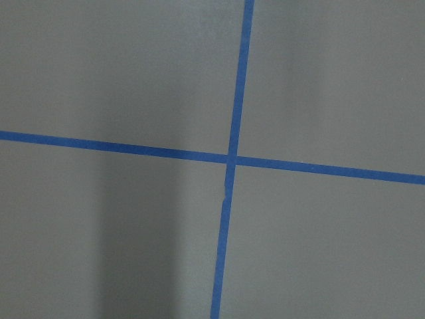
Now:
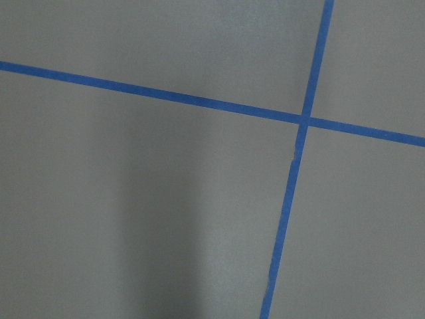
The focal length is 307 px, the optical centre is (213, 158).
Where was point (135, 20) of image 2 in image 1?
[57, 73]
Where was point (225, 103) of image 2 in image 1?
[152, 148]
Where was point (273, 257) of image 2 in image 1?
[214, 296]
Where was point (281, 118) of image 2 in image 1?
[209, 159]
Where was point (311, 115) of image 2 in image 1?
[237, 155]
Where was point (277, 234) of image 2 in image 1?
[215, 273]
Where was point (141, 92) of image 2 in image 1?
[68, 143]
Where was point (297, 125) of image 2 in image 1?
[225, 164]
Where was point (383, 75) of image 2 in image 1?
[303, 110]
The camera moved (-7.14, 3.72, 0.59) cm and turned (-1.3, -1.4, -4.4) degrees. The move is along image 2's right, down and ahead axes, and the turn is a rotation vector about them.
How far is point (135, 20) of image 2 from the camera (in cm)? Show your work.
Match in image 1: (57, 73)
Lens distortion: small
Corrected for the turn = (57, 73) rotated by (1.3, 1.4, 4.4) degrees = (72, 55)
Parallax in x = 72 − 135 = -63 px
Pixels from centre = 72 − 213 = -141 px
Depth = (focal length × move right − pixels from centre × move ahead) / parallax = (307 × (-7.14) − (-141) × 0.59) / (-63) = (-2191.98 − (-83.19)) / (-63) = -2108.79 / (-63) = 33.5 cm
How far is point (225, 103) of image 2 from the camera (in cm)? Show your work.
Match in image 1: (152, 148)
Lens distortion: small
Corrected for the turn = (152, 148) rotated by (1.3, 1.4, 4.4) degrees = (161, 137)
Parallax in x = 161 − 225 = -64 px
Pixels from centre = 161 − 213 = -52 px
Depth = (focal length × move right − pixels from centre × move ahead) / parallax = (307 × (-7.14) − (-52) × 0.59) / (-64) = (-2191.98 − (-30.68)) / (-64) = -2161.3 / (-64) = 33.8 cm
